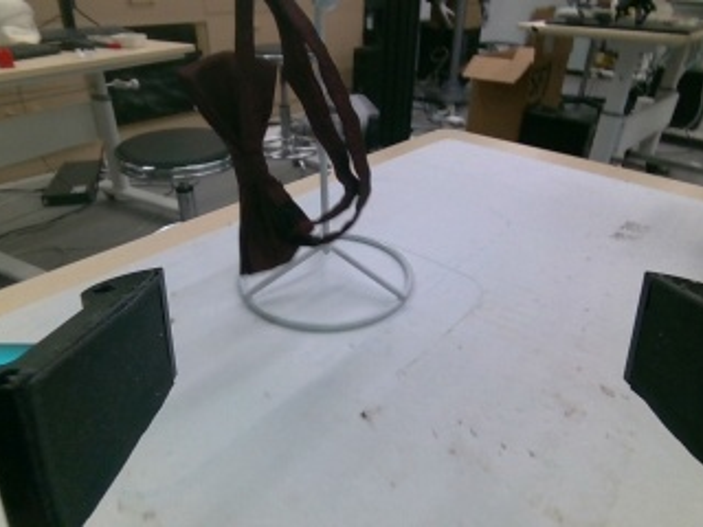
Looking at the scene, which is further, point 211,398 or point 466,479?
point 211,398

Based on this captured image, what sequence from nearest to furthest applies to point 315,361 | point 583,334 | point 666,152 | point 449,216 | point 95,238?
point 315,361
point 583,334
point 449,216
point 95,238
point 666,152

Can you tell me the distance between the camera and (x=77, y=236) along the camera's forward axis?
1751mm

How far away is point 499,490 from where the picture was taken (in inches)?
8.92

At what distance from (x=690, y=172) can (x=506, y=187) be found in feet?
7.983

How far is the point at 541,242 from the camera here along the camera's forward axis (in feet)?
1.443

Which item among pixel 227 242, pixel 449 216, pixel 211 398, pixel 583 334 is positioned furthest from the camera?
pixel 449 216

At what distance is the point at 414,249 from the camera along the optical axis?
0.425 metres

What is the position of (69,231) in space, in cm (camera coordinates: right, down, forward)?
(-106.2, -12.0, 178.3)

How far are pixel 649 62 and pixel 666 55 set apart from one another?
0.261 ft

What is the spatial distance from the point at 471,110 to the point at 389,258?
85.08 inches

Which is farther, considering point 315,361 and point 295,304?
point 295,304

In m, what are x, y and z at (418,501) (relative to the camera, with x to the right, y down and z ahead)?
(0.031, 0.111, 0.221)

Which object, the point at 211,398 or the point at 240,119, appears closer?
the point at 240,119

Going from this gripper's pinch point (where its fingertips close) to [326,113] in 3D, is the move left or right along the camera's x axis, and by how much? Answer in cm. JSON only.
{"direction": "left", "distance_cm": 2.2}

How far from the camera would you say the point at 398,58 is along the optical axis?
2480 mm

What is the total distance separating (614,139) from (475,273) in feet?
6.235

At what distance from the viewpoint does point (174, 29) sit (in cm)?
233.9

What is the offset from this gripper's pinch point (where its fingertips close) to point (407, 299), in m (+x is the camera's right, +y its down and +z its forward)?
(0.032, 0.020, 0.246)

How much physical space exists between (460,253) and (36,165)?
94.94 inches

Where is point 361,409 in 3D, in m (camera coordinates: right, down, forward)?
(0.005, 0.082, 0.268)

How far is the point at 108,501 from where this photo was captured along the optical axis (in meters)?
0.218

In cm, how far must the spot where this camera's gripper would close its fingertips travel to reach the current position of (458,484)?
15.8

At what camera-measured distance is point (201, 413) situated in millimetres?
262

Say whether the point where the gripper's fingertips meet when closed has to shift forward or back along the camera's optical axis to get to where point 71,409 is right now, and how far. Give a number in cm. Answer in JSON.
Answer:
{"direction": "back", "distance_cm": 5.4}

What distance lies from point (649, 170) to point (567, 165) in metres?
2.225

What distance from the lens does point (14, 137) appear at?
155.0 centimetres
